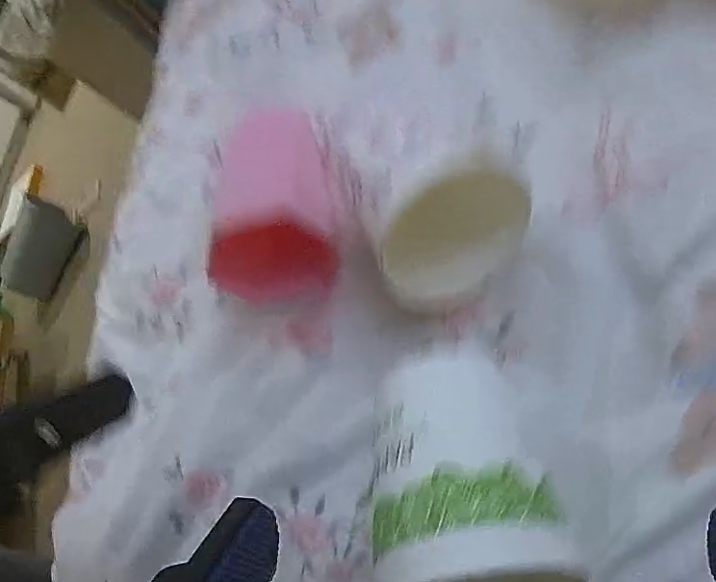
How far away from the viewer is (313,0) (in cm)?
42.4

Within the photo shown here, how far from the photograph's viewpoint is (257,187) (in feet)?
0.919

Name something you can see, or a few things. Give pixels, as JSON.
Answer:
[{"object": "green band", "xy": [463, 483]}]

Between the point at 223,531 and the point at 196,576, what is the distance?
1.5 cm

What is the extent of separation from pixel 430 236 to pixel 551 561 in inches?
5.27

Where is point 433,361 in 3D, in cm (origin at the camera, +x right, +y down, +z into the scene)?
(2.6, 2.5, 20.5)

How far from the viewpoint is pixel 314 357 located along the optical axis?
0.288m

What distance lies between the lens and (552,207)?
0.835 feet

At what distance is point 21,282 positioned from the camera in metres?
1.460

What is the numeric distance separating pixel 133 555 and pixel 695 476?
0.912 feet

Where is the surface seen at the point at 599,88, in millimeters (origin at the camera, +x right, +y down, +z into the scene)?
(114, -103, 264)

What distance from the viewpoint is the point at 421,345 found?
10.31 inches

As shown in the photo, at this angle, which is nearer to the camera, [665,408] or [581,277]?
[665,408]

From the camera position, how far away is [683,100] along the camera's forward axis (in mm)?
236

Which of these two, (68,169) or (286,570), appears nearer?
(286,570)

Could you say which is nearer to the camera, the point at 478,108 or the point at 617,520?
the point at 617,520

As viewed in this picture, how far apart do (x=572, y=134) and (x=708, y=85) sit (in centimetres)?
7.2

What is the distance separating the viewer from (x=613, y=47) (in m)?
0.269
